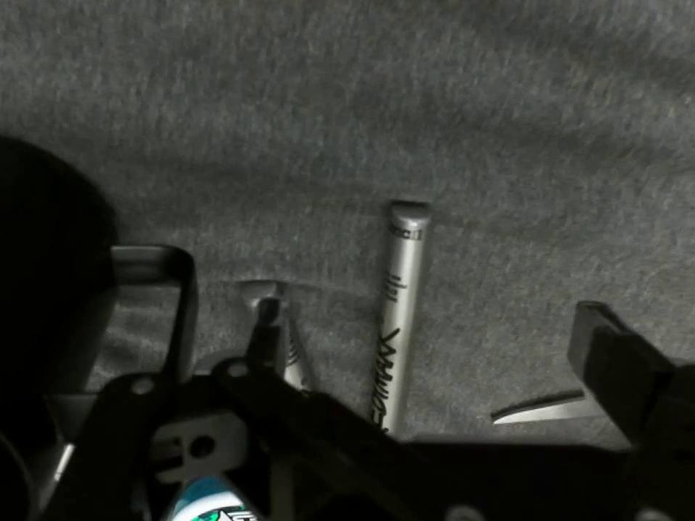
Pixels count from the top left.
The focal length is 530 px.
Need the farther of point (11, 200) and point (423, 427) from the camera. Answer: Point (423, 427)
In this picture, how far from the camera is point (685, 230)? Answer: 7.7 inches
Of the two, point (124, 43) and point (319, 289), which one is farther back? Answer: Point (319, 289)
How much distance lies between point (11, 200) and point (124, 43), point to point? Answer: 2.2 inches
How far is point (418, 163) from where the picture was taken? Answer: 7.0 inches
